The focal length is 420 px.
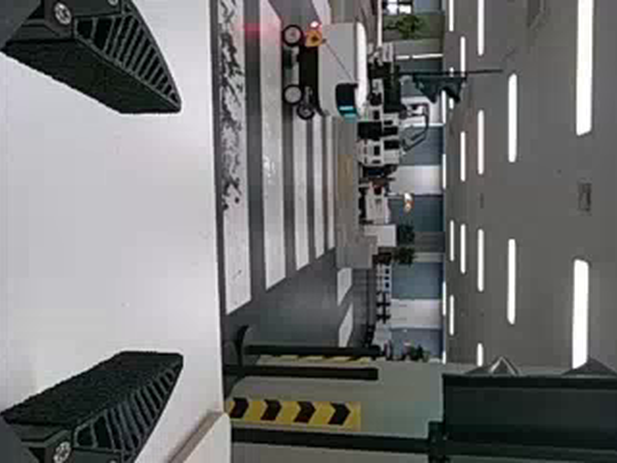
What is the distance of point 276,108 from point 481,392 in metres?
2.73

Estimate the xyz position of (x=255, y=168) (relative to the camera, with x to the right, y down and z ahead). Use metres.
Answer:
(-0.369, -0.444, 2.994)

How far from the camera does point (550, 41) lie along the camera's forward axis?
4478 mm

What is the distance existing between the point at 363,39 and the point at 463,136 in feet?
22.93

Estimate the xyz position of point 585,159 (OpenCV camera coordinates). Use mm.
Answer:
(2523, -661, 3632)

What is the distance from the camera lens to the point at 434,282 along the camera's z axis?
38.253 ft

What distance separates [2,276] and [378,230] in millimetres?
10528

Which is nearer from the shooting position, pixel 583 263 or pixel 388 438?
pixel 388 438

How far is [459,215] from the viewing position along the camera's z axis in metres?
10.24

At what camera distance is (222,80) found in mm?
2463

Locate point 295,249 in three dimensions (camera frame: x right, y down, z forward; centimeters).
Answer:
(-11.6, 18.0, 414.5)

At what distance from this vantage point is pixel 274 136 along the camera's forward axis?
344.6 cm

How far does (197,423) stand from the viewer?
562 millimetres

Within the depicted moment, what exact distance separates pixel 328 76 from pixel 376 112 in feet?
18.25

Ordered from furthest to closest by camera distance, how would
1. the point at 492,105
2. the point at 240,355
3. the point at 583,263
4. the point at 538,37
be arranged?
the point at 492,105, the point at 538,37, the point at 583,263, the point at 240,355

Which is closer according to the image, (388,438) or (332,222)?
(388,438)

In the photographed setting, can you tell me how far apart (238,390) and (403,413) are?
0.96m

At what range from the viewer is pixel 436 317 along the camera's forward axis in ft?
37.88

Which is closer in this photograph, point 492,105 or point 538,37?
point 538,37

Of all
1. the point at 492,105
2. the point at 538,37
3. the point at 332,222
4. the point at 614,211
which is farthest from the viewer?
the point at 492,105

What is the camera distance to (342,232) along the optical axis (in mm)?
6984

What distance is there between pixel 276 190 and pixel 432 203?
8780 mm

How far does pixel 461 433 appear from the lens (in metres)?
1.44
